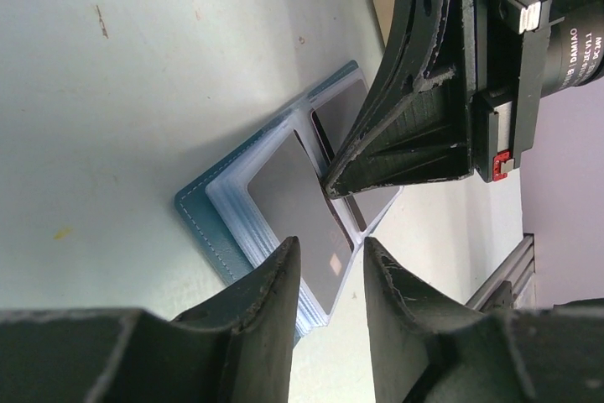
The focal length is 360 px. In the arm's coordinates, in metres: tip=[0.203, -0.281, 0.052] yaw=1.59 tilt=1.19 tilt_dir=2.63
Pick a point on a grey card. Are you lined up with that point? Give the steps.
Grey card: pixel (284, 185)
Where the gripper would land if lowered straight down: (257, 241)
Error right in the picture ≈ 0.007 m
Error up in the picture ≈ 0.028 m
Picture right, in the arm's axes = (cos(yaw), sin(yaw)) = (cos(1.59), sin(1.59)) = (-0.019, 1.000)
Picture up, in the arm's axes = (-sin(yaw), cos(yaw)) = (-1.000, -0.019)
Move = error right · picture right + error up · picture up = 0.007 · (-0.019, 1.000) + 0.028 · (-1.000, -0.019) = (-0.028, 0.006) m
New position = tip + move = (0.203, -0.281) + (-0.028, 0.006) = (0.175, -0.275) m
Distance to move = √((-0.028)² + 0.006²) = 0.029 m
Lined up (within 0.02 m)? 0.029 ≥ 0.02, so no
